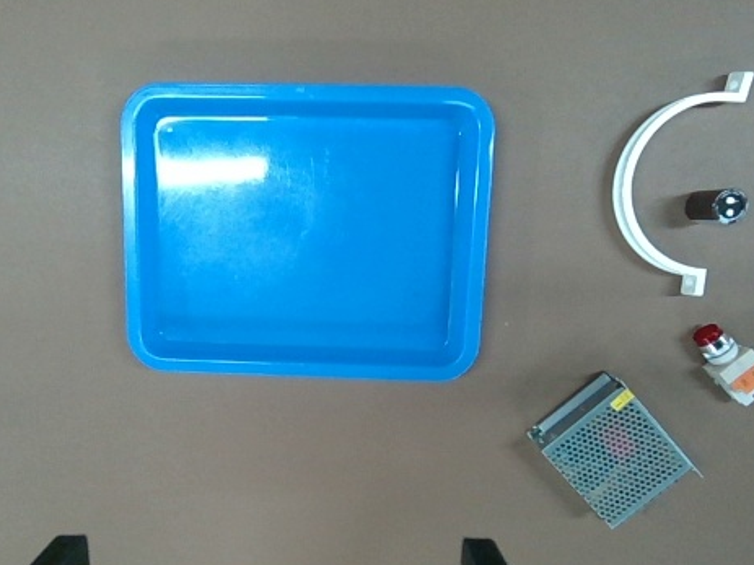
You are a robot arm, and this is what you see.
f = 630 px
narrower than 20 cm, the blue tray at (306, 220)? Answer: no
Please report the distance between the lens and the large white bracket at (738, 83). (in centimetres) Answer: Approximately 54.6 cm.
Estimate how far from the lens the blue tray at (306, 220) is. (in centimetres) Answer: It's roughly 60.4 cm from the lens.
